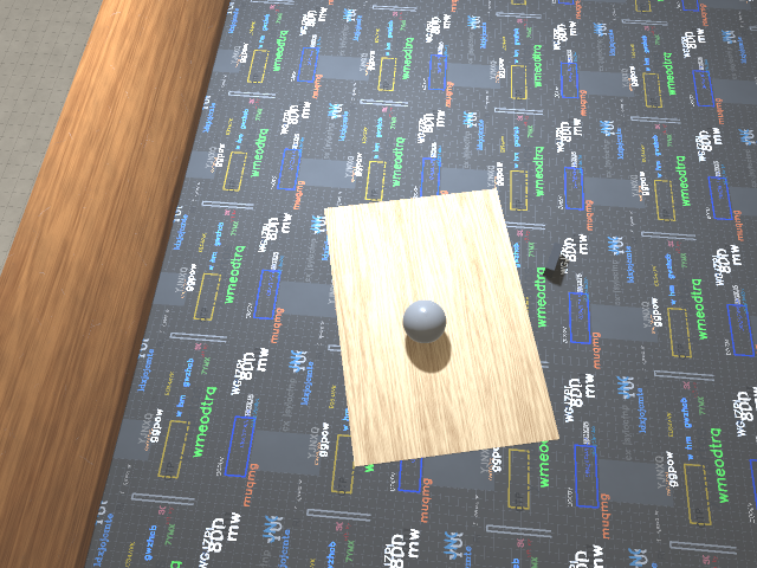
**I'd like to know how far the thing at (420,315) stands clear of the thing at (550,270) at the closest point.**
about 0.186 meters

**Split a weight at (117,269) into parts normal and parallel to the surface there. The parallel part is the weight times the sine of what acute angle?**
about 90 degrees

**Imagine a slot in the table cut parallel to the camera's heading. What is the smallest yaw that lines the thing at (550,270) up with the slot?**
about 24 degrees

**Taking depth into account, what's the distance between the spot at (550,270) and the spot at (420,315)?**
about 0.238 meters

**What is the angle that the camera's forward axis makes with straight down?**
about 28 degrees

